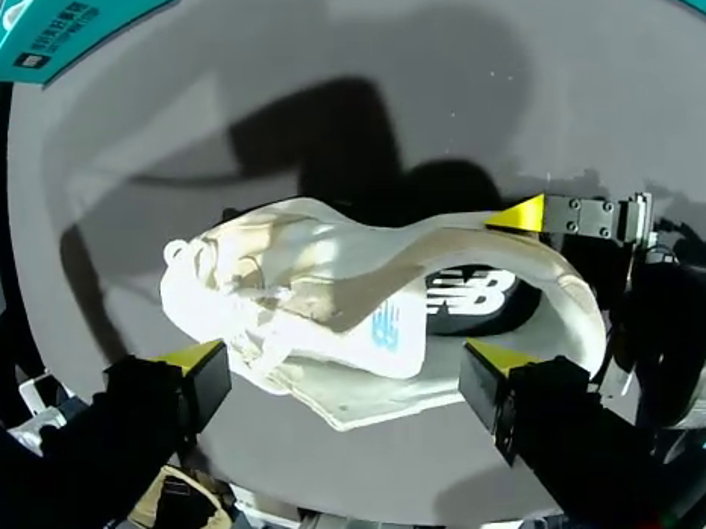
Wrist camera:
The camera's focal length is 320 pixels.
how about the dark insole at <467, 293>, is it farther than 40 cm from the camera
No.
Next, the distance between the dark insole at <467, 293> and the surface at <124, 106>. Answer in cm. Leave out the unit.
36.6
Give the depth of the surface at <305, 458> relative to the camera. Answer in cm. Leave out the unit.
30.6
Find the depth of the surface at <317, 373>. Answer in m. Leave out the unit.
0.155
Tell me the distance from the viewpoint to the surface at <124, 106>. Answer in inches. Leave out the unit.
9.7
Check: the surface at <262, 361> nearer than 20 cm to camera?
Yes.
